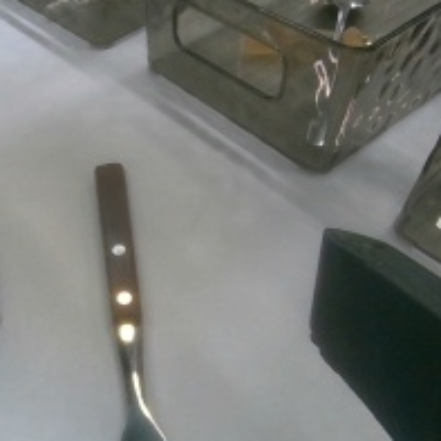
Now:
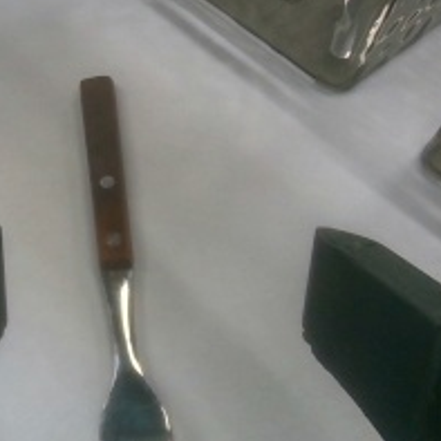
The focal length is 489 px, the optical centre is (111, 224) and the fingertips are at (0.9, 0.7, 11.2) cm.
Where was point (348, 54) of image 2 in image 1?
[321, 143]
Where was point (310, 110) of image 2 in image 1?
[295, 190]
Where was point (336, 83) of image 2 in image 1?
[316, 167]
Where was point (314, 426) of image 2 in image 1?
out of view
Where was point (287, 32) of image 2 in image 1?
[271, 126]
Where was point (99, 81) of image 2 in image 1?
[111, 167]
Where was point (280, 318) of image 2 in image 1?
[278, 368]
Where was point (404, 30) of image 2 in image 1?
[370, 122]
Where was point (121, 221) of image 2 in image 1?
[133, 281]
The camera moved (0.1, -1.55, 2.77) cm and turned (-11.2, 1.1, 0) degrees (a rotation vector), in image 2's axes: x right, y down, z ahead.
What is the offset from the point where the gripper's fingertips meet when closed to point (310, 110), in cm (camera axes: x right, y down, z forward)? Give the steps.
Same point in image 1: (295, 190)
Lens distortion: small
Without the rotation = (295, 190) rotated by (11.2, -1.1, 0) degrees = (290, 92)
Parallax in x = 290 - 310 = -20 px
Pixels from centre = 290 - 111 = 179 px
Depth = (focal length · move right - pixels from centre · move ahead) / parallax = (489 · 0.1 - 179 · 2.77) / (-20) = (48.9 - 495.83) / (-20) = -446.93 / (-20) = 22.3 cm
Right of the camera = (x - centre x) · depth / focal length = (310 - 111) · 22.3 / 489 = 9.1 cm
Down from the camera = (y - centre y) · depth / focal length = (110 - 224) · 22.3 / 489 = -5.2 cm
From the fingertips = (right, down, depth) - fingertips = (9.1, -5.2, 22.3) - (0.9, 0.7, 11.2) = (8.2, -5.9, 11.1) cm
Between the fingers? no
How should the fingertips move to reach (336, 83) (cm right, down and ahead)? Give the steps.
Same point in image 1: (316, 167)
Lens distortion: small
Without the rotation = (316, 167) rotated by (11.2, -1.1, 0) degrees = (314, 67)
Parallax in x = 314 - 336 = -22 px
Pixels from centre = 314 - 111 = 203 px
Depth = (focal length · move right - pixels from centre · move ahead) / parallax = (489 · 0.1 - 203 · 2.77) / (-22) = (48.9 - 562.31) / (-22) = -513.41 / (-22) = 23.3 cm
Right of the camera ≈ 10.9 cm
Down from the camera ≈ -6.7 cm
From the fingertips = (right, down, depth) - fingertips = (10.9, -6.7, 23.3) - (0.9, 0.7, 11.2) = (10.0, -7.4, 12.1) cm
Between the fingers? no
